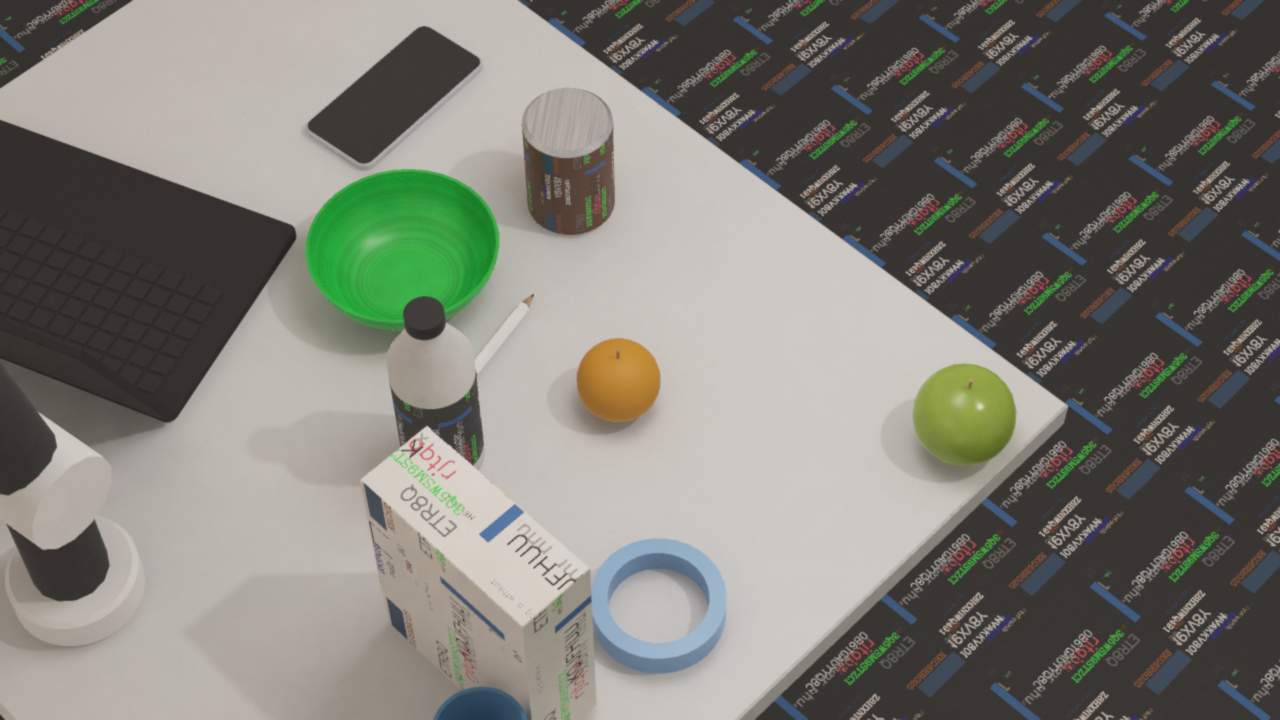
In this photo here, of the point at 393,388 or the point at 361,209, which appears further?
the point at 361,209

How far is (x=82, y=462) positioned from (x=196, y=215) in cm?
40.5

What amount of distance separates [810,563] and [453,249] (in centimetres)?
41.0

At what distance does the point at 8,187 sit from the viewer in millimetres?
1941

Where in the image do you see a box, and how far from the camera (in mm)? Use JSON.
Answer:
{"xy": [480, 581], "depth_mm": 1504}

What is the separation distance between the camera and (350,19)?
2065 mm

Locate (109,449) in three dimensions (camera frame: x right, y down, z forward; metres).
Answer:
(-0.417, 0.070, 1.804)

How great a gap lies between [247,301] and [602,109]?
329 mm

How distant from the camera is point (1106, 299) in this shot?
2878mm

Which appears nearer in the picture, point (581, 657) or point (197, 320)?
point (581, 657)

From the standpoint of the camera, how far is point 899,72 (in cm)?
309.7

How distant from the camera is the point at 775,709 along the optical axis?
2.56 metres

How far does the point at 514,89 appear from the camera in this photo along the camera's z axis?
2.02 m

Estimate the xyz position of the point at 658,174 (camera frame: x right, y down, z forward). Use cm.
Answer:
(1.6, -15.9, 196.0)

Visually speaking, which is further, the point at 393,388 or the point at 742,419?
the point at 742,419

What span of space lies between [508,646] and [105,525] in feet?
1.23

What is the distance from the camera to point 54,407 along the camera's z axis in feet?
5.99

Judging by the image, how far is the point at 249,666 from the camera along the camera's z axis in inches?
66.71

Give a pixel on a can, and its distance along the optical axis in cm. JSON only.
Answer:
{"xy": [569, 161], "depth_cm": 183.8}
